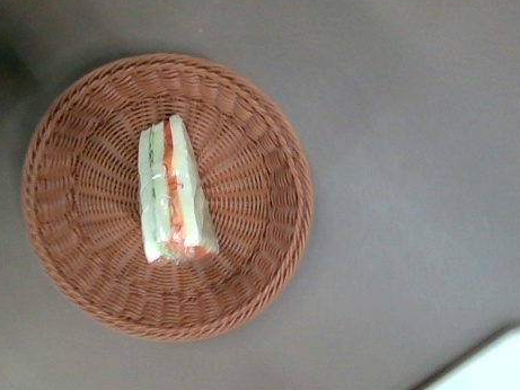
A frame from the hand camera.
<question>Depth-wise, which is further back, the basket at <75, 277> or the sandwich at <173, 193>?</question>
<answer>the basket</answer>
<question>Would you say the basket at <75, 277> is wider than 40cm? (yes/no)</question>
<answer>no</answer>
